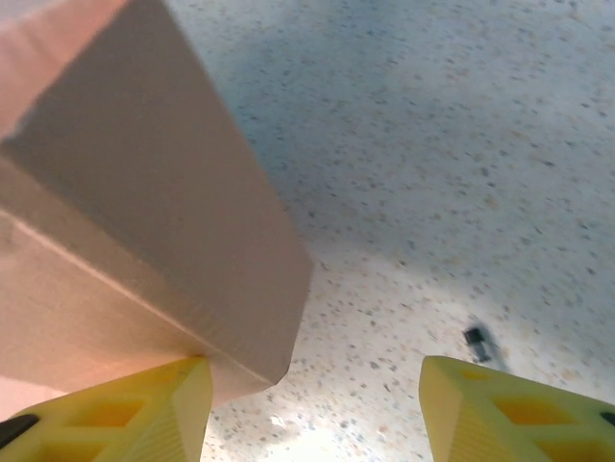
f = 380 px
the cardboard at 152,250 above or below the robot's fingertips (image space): above
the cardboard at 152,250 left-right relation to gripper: left
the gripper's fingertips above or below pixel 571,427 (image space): above
